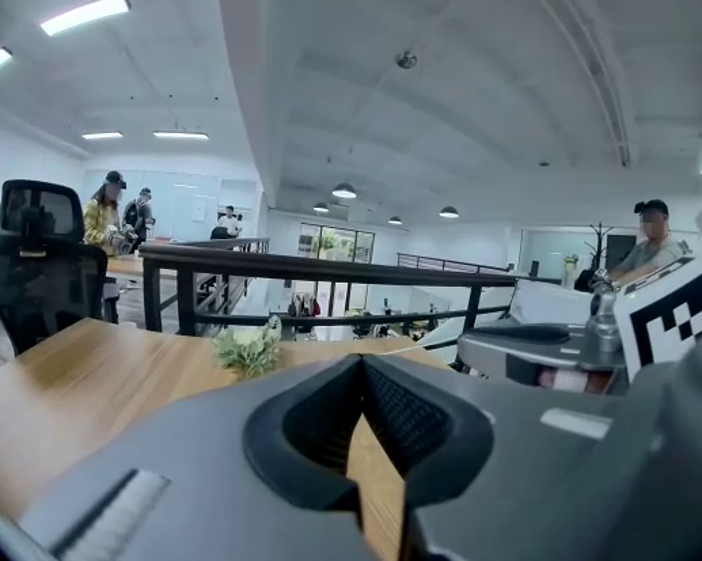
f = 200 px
How far is the plant at column 247, row 351 from me, looking through this camera? Answer in a sentence. From the lens, the plant at column 247, row 351 is about 48 centimeters away.
How far is the point at column 429, row 132 from me, looking through this camera? Answer in a sentence. The distance from the camera to the point at column 429, row 132 is 348 centimeters.
Ranking the point at column 226, row 106 and the point at column 300, row 140 by distance from the camera, which comes out farther? Answer in a sentence. Of the point at column 226, row 106 and the point at column 300, row 140, the one sitting further away is the point at column 300, row 140.
